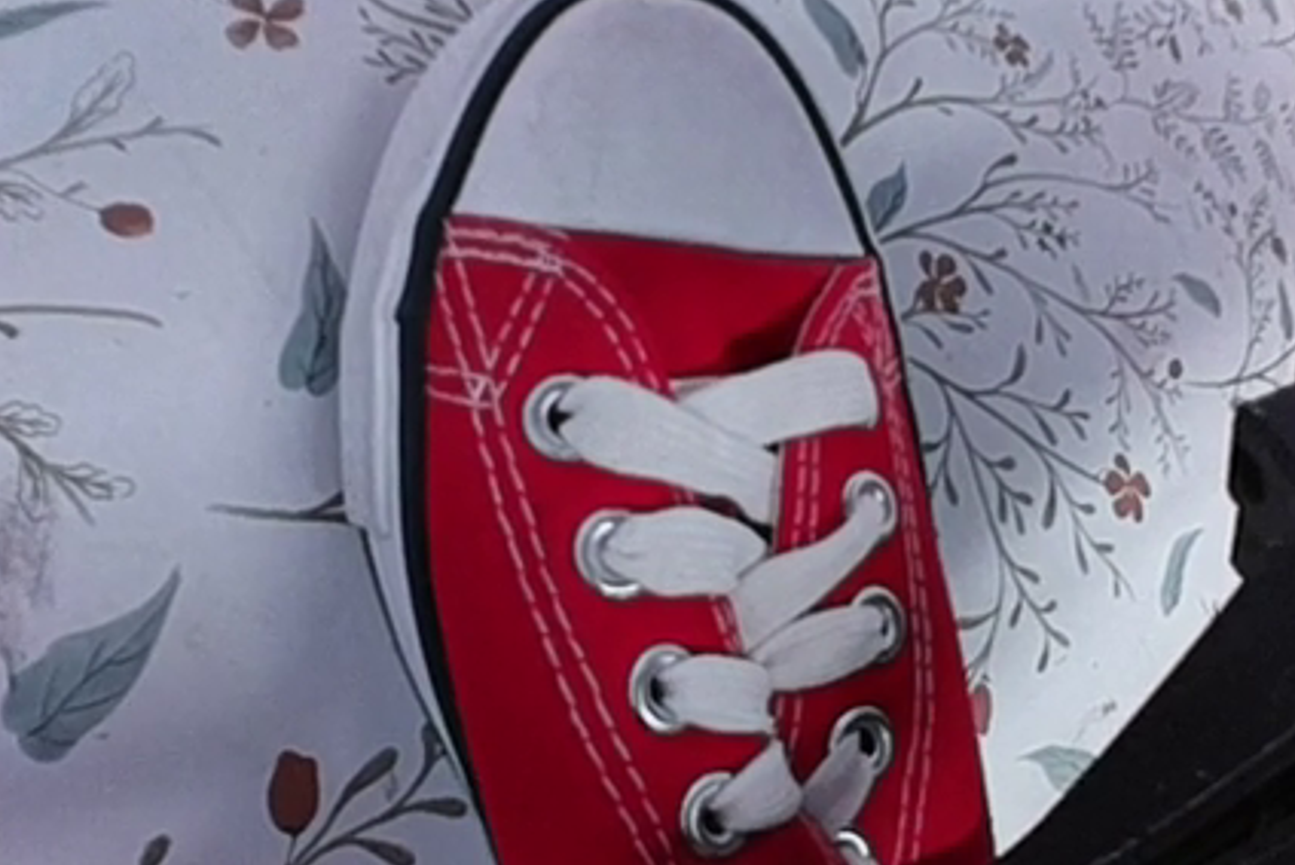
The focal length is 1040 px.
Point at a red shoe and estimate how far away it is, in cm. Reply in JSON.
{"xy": [642, 508], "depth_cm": 11.7}
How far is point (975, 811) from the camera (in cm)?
14.2
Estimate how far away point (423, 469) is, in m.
0.116
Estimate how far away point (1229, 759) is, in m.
0.096
